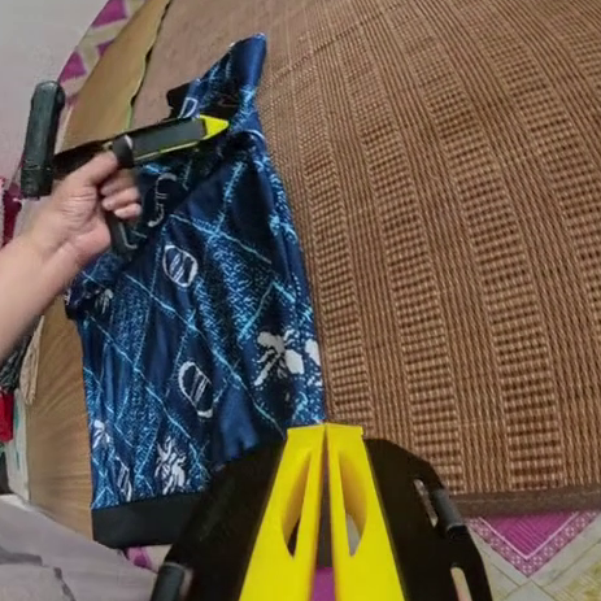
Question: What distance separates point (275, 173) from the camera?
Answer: Approx. 34.3 cm

